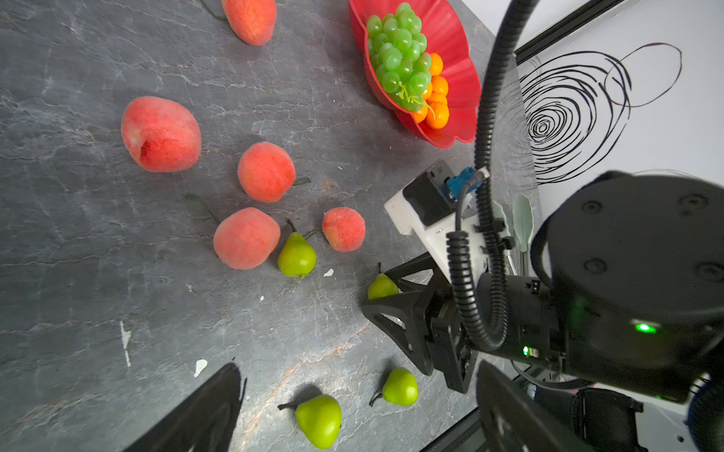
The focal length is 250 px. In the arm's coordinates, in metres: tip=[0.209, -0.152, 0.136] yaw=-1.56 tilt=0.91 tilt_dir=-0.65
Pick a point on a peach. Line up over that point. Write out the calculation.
Peach: pixel (159, 127)
Going straight down, the gripper lands at: (251, 329)
Error right in the image ≈ -0.070 m
Error up in the image ≈ 0.116 m
Image right, in the arm's axes = (cos(yaw), sin(yaw)) = (cos(-1.56), sin(-1.56)) = (0.011, -1.000)
Image up, in the arm's axes = (-sin(yaw), cos(yaw)) = (1.000, 0.011)
Move = error right · image right + error up · image up = -0.070 · (0.011, -1.000) + 0.116 · (1.000, 0.011) = (0.115, 0.071) m
Target = tip + move = (0.209, -0.152) + (0.115, 0.071) = (0.324, -0.081) m
Distance to move = √(0.115² + 0.071²) = 0.135 m
Lined up before the move (within 0.02 m)? 0.135 ≥ 0.02, so no
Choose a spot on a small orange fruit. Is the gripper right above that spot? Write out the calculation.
Small orange fruit: pixel (438, 80)
Going straight down, the gripper lands at: (251, 329)
Error right in the image ≈ 0.228 m
Error up in the image ≈ 0.302 m
Image right, in the arm's axes = (cos(yaw), sin(yaw)) = (cos(-1.56), sin(-1.56)) = (0.011, -1.000)
Image up, in the arm's axes = (-sin(yaw), cos(yaw)) = (1.000, 0.011)
Move = error right · image right + error up · image up = 0.228 · (0.011, -1.000) + 0.302 · (1.000, 0.011) = (0.305, -0.225) m
Target = tip + move = (0.209, -0.152) + (0.305, -0.225) = (0.514, -0.377) m
Distance to move = √(0.305² + (-0.225)²) = 0.379 m
Lined up (within 0.02 m)? 0.379 ≥ 0.02, so no
